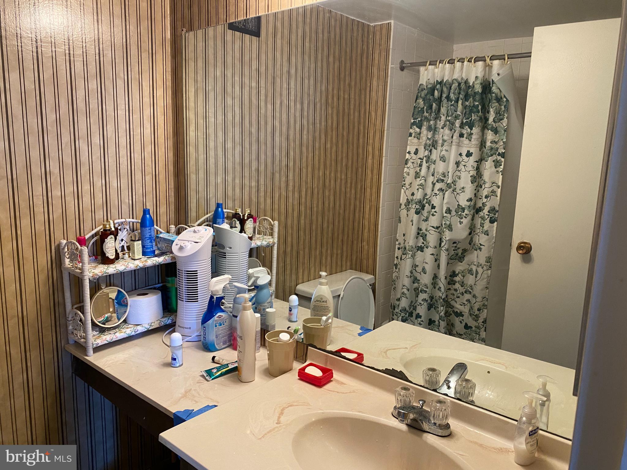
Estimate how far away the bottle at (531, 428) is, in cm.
109.8
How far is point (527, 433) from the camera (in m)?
1.072
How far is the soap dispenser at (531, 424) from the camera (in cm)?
109.8
